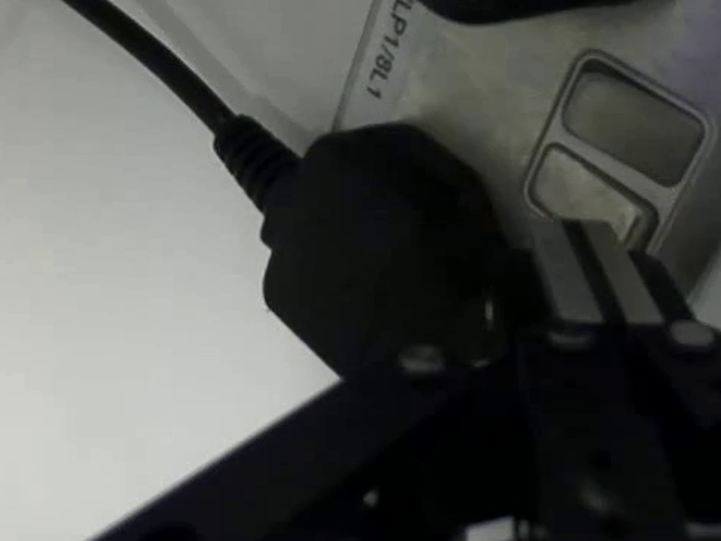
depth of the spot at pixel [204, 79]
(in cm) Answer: About 25.0cm from the camera.
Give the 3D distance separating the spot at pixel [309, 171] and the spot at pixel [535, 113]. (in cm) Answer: It's about 4.6cm.
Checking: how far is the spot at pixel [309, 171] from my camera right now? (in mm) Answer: That's 200mm.
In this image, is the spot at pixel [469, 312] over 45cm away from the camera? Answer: No
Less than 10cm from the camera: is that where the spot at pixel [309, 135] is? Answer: No
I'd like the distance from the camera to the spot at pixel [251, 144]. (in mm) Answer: The spot at pixel [251, 144] sits about 221mm away.
